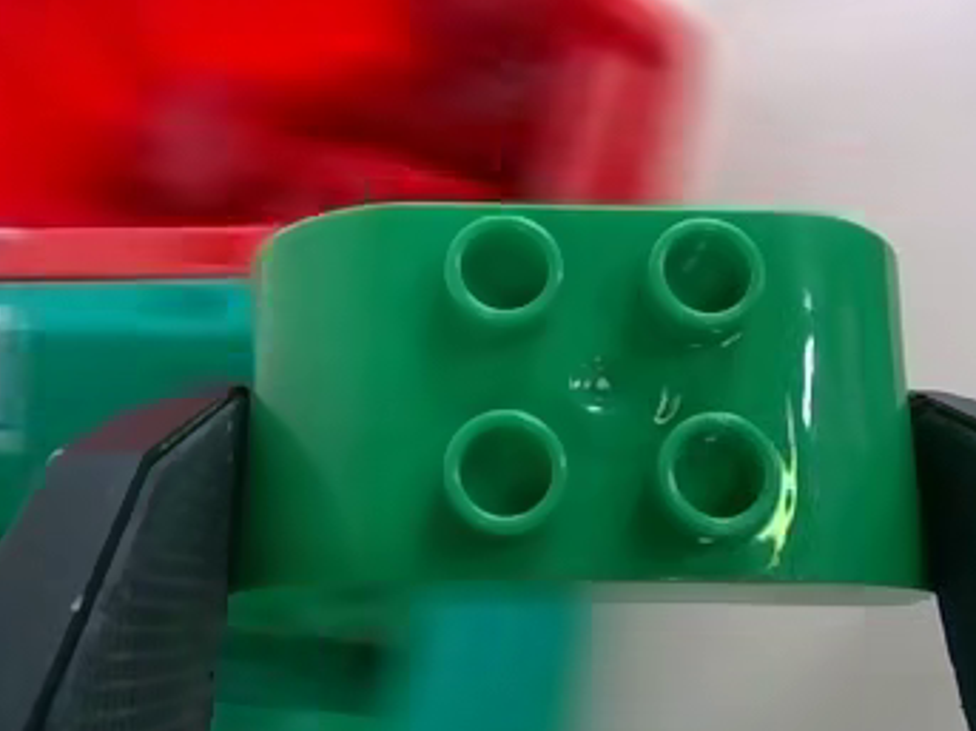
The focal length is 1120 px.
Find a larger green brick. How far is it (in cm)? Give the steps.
Location: (590, 402)
Edges: (254, 393), (906, 404)
Apparent size = √((906 - 254)² + (404 - 393)²) = 652 px
Actual size ≈ 5.6 cm
Distance = focal length · actual size / apparent size = 1120 · 5.6 / 652 = 9.6 cm
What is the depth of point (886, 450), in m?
0.092
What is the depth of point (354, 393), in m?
0.091
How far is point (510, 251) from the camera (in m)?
0.094
